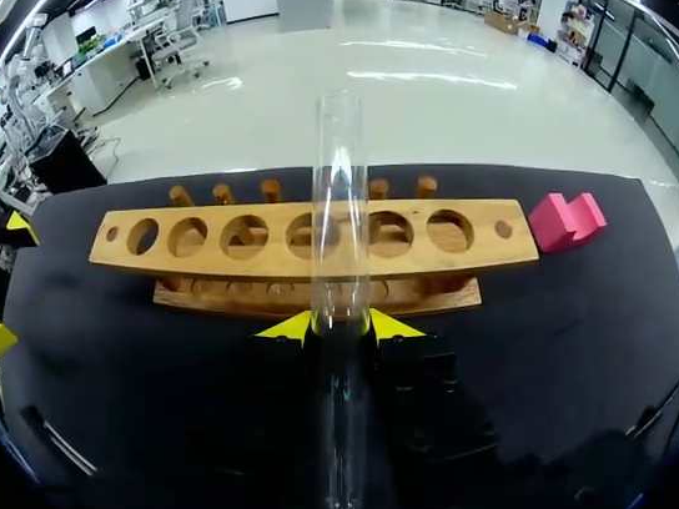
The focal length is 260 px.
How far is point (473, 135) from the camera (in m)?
1.610
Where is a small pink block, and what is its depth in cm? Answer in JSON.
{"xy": [562, 225], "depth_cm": 16.8}
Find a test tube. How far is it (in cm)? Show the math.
Position in the image: (341, 270)
Endpoints: (312, 307), (368, 307)
Apparent size = 368 − 312 = 56 px
True size ≈ 2.2 cm
Distance = focal length × true size / apparent size = 260 × 2.2 / 56 = 10.2 cm
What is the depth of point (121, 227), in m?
0.105
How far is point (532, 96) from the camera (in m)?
2.107
